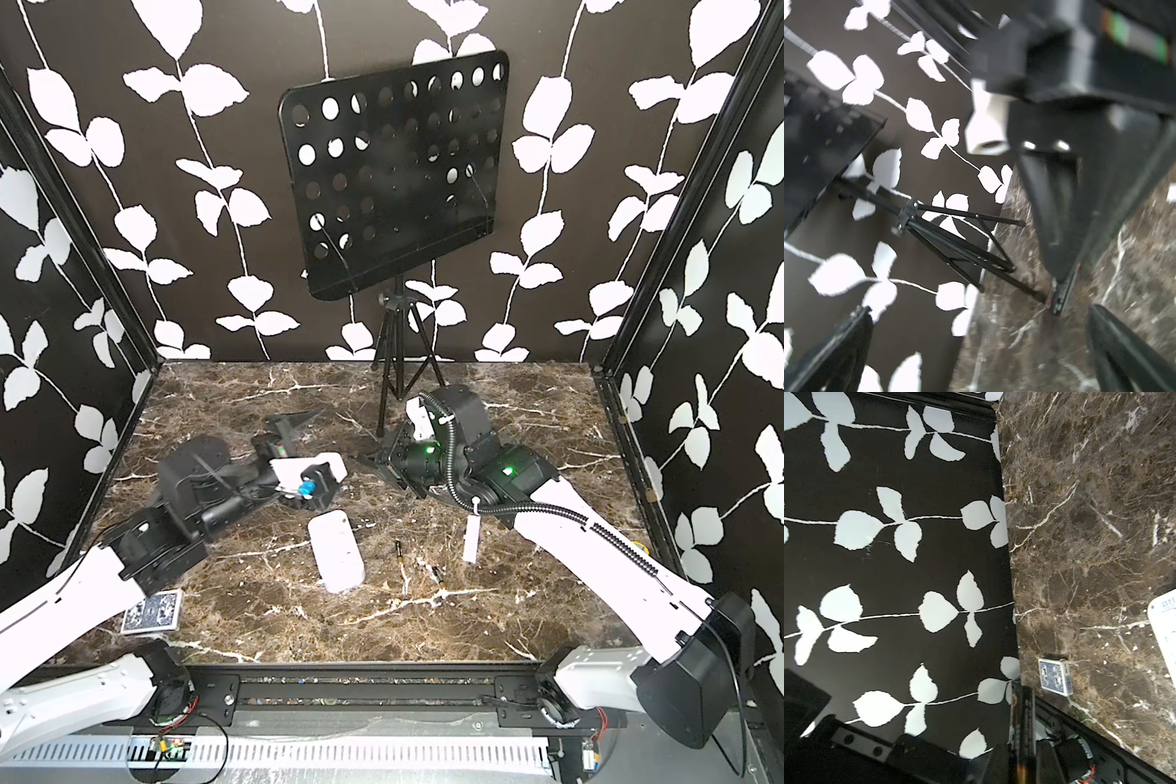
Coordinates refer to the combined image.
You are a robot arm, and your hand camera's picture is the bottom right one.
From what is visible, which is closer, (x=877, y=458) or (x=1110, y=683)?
(x=1110, y=683)

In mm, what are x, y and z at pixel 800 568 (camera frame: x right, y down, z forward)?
(-361, -34, 599)

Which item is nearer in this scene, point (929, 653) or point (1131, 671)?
point (1131, 671)

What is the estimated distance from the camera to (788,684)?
0.12 m

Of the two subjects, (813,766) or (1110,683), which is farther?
(1110,683)

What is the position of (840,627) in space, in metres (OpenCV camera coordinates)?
(-0.298, 0.084, 0.620)

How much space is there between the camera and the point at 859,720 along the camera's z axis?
0.63 metres

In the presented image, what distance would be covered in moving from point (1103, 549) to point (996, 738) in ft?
2.03

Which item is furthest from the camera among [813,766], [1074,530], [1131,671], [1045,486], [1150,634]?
[1045,486]

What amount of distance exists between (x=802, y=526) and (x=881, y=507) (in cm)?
15.7

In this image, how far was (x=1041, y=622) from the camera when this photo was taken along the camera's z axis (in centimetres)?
58.4

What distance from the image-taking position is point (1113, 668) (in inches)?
15.38

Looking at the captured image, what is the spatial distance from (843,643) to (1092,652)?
0.53m

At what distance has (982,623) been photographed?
0.74 m

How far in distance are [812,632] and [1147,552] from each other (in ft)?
2.14

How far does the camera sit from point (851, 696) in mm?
624

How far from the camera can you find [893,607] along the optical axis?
659 mm

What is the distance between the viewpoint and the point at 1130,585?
0.35 metres

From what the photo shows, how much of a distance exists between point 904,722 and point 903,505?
1.640 feet

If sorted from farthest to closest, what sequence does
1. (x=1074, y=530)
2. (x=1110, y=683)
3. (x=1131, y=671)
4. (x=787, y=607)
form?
(x=787, y=607) > (x=1074, y=530) > (x=1110, y=683) > (x=1131, y=671)

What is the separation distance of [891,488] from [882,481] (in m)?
0.02

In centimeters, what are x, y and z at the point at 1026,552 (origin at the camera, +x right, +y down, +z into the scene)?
(11.7, -7.7, 61.7)

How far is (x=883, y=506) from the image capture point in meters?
0.66
